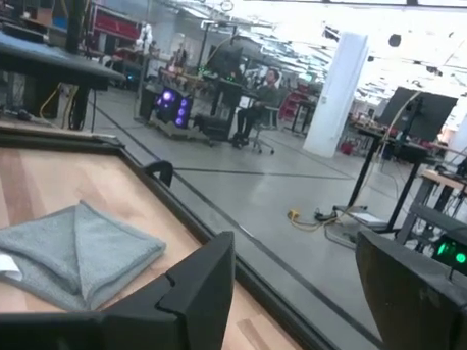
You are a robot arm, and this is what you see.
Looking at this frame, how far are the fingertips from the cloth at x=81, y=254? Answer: 33.5 centimeters.
